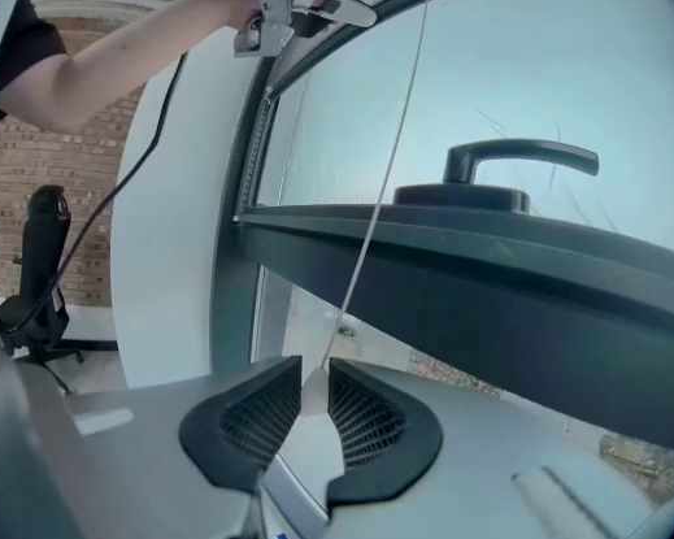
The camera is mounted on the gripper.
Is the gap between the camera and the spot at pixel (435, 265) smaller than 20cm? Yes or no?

Yes

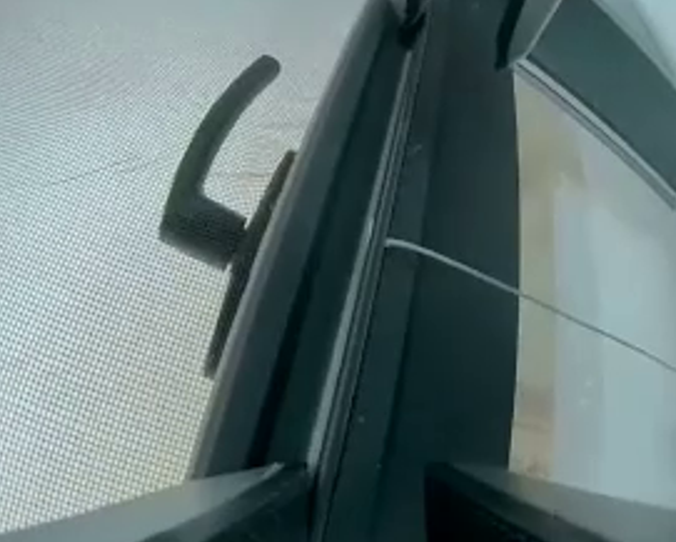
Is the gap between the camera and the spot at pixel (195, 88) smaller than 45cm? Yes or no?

Yes

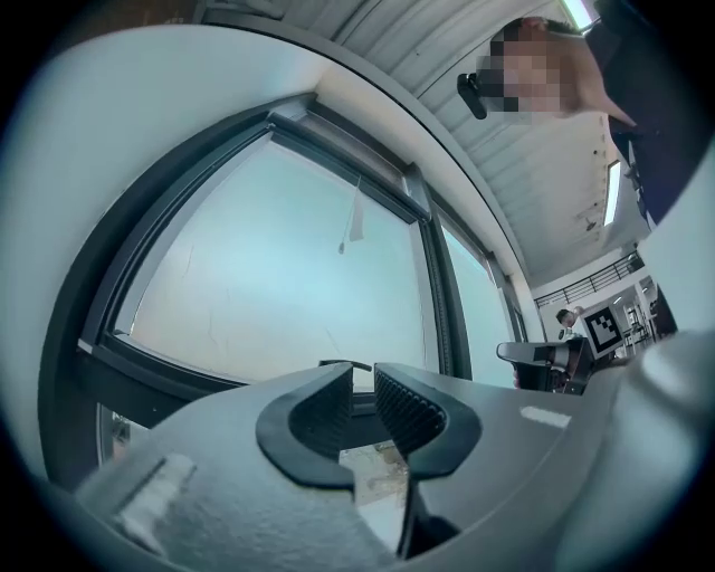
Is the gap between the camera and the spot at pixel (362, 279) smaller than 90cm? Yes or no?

Yes

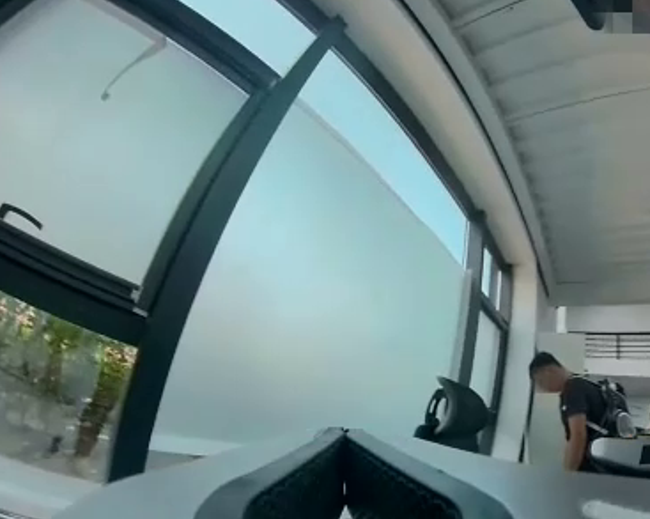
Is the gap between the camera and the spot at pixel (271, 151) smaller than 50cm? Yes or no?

No

